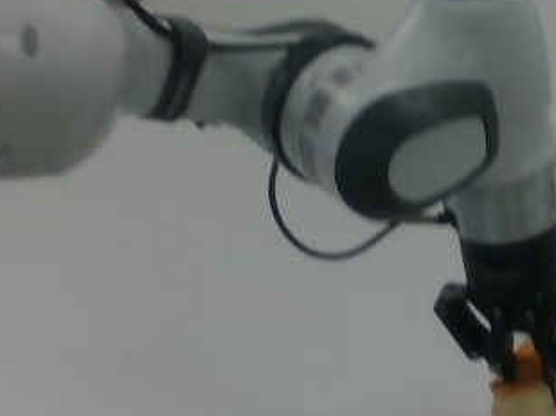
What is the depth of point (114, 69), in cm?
54.7
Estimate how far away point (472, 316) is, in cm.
85.9
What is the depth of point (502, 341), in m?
0.828
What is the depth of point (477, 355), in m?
0.852
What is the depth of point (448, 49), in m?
0.666
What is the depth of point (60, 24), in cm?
52.0
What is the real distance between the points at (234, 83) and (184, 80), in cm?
3.9
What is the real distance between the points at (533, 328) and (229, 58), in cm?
30.2
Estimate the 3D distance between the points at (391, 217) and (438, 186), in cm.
3.5
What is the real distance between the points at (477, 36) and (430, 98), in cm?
5.0
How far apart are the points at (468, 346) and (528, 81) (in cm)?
25.2
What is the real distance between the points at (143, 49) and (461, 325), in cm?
33.9
